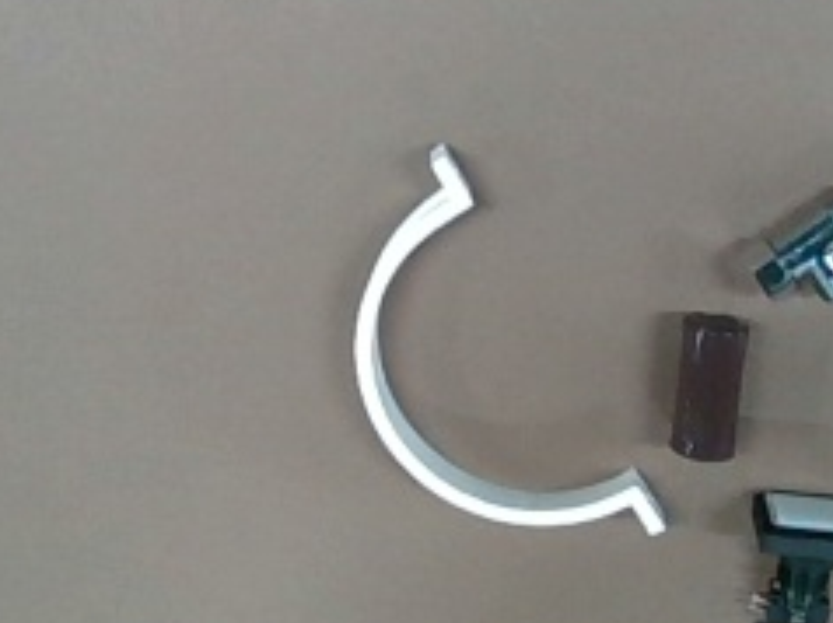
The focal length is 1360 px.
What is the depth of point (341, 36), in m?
0.602
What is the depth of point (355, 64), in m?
0.604
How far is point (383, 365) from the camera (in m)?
0.629
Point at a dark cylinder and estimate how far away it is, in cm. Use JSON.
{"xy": [715, 344], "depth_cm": 58.9}
